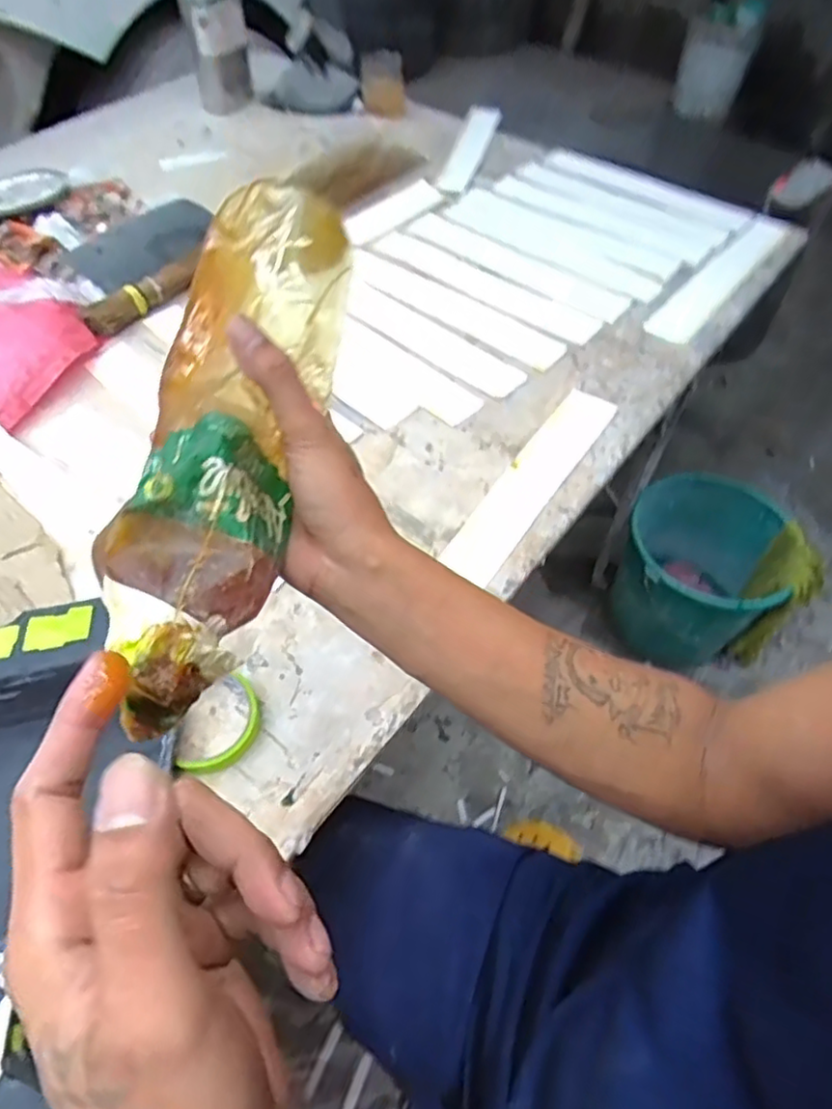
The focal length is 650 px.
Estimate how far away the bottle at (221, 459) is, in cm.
34.2
